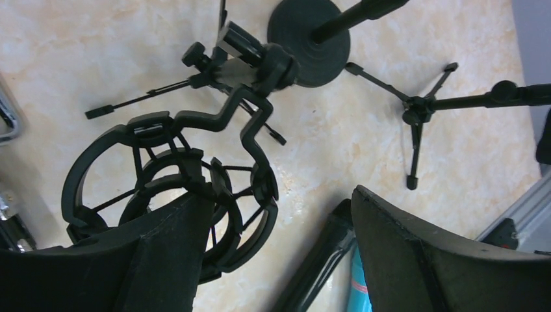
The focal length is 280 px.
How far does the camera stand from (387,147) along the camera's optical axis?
0.413 metres

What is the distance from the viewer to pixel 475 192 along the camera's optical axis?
511mm

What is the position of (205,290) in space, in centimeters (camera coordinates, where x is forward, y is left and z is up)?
(31.7, 8.4, -15.3)

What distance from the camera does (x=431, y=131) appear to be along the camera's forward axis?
1.474ft

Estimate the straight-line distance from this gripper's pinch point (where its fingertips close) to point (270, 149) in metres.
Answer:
0.189

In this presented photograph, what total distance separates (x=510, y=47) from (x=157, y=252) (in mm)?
683

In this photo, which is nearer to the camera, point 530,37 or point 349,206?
point 349,206

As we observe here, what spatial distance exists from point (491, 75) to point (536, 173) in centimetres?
26.4

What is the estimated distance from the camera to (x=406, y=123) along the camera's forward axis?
397mm

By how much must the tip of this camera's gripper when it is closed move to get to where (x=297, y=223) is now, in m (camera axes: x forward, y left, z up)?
(0.211, -0.022, -0.067)

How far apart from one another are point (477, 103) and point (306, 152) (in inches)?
8.08

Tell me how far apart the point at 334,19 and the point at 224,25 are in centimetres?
11.7

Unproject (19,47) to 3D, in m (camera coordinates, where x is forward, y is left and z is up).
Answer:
(0.235, 0.220, 0.092)

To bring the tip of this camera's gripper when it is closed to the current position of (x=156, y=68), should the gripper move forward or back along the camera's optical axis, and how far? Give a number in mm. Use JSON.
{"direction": "forward", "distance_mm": 129}

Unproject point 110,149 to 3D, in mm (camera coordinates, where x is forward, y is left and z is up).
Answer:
(268, 163, 6)

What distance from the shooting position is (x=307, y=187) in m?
0.362

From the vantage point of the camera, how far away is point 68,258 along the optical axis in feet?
0.163

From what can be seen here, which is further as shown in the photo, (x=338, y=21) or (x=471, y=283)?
(x=338, y=21)

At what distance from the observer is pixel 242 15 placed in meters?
0.310

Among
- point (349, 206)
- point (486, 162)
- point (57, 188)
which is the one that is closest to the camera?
point (57, 188)

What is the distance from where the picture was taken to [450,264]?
0.203 ft

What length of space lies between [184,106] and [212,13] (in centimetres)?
10.4

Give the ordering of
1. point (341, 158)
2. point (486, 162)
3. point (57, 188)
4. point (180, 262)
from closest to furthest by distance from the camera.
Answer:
point (180, 262), point (57, 188), point (341, 158), point (486, 162)

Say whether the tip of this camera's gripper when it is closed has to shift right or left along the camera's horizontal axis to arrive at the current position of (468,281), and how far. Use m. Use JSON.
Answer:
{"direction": "right", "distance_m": 0.038}

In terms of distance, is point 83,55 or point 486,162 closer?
point 83,55

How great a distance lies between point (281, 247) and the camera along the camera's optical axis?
1.156 ft

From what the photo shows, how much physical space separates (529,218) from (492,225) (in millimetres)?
126
